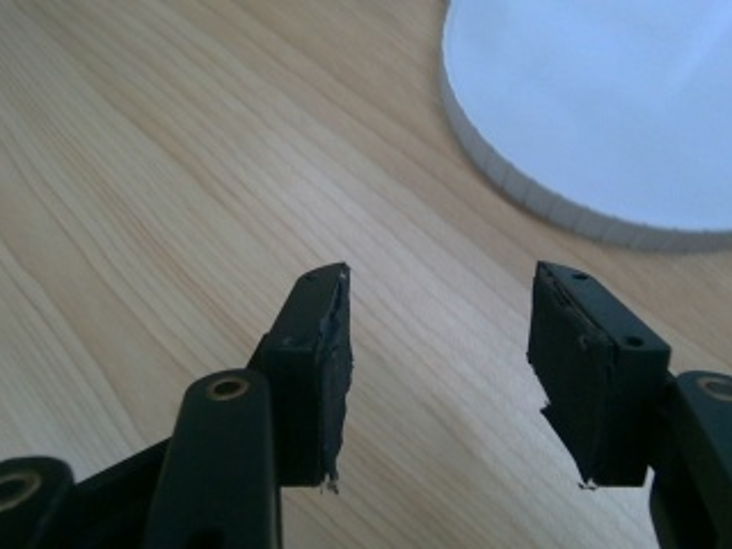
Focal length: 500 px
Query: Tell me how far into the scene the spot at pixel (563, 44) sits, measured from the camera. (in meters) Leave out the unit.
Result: 0.202
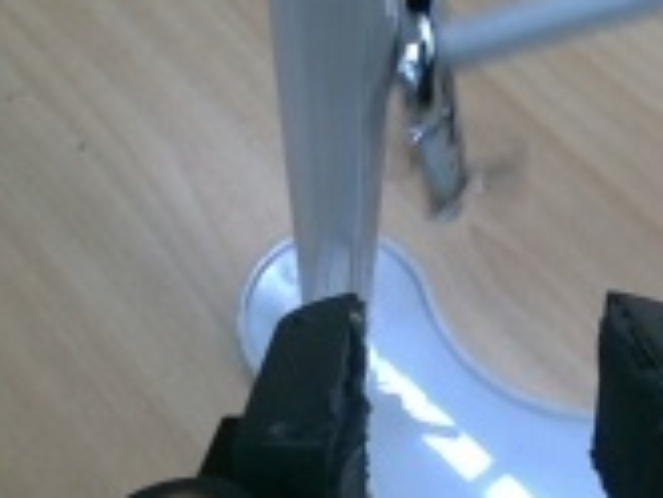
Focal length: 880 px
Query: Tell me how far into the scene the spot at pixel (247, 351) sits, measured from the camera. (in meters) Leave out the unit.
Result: 0.272
